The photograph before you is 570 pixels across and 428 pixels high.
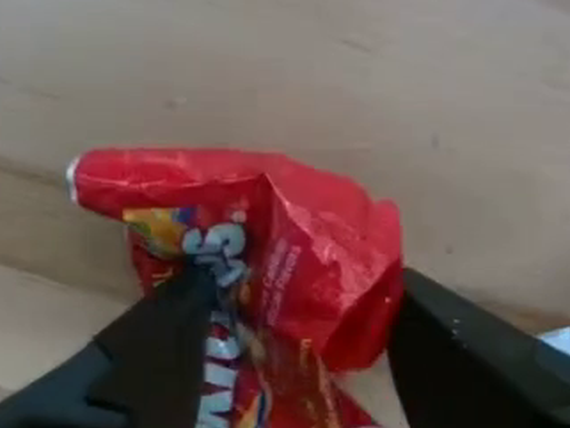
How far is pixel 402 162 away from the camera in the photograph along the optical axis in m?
0.10

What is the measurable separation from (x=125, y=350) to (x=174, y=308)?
1.5 centimetres

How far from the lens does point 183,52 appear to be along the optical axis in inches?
3.84

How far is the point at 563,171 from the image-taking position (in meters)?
0.10

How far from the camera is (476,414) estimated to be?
7.3 centimetres

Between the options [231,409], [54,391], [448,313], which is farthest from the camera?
[231,409]

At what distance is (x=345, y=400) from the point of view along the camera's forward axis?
11.1cm

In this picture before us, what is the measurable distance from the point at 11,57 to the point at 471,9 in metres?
0.08

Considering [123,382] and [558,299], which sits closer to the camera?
[123,382]

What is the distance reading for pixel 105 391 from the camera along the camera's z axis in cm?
6.2

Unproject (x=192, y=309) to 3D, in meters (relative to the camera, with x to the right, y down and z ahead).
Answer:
(-0.014, 0.015, 0.088)

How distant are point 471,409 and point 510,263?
0.04m

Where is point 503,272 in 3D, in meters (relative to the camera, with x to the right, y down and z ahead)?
(0.042, 0.011, 0.113)

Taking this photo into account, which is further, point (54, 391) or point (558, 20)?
point (558, 20)

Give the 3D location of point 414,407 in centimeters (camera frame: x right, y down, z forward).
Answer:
(2.0, 3.1, 9.3)

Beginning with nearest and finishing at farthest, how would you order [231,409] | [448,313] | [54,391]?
[54,391] < [448,313] < [231,409]

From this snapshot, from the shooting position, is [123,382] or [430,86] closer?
[123,382]

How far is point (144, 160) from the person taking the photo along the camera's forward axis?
0.10 meters

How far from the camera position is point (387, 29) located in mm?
96

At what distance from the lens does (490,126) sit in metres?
0.10

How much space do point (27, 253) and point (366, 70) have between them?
74 millimetres
